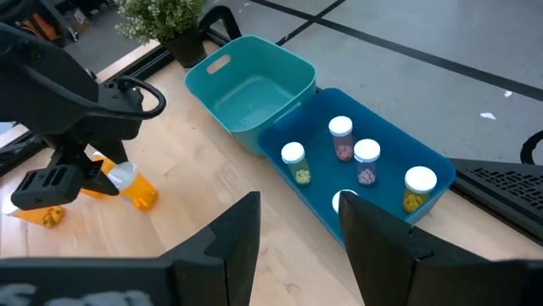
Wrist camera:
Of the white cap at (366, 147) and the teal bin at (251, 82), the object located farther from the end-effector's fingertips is the teal bin.
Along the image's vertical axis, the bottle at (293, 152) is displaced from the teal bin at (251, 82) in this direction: down.
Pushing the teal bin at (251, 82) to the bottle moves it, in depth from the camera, closer
